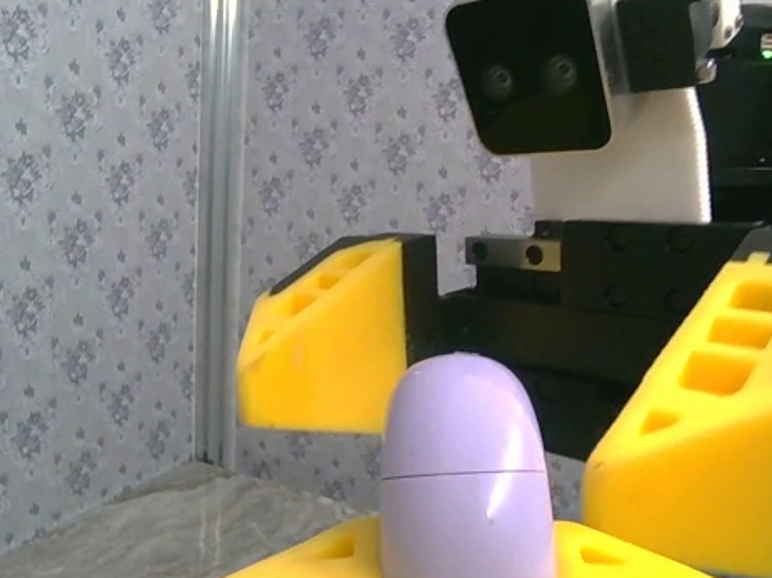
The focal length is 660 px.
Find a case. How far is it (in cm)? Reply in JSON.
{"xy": [467, 550], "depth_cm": 6.5}
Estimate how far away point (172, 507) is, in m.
0.748
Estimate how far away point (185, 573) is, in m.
0.626
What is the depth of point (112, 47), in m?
0.690
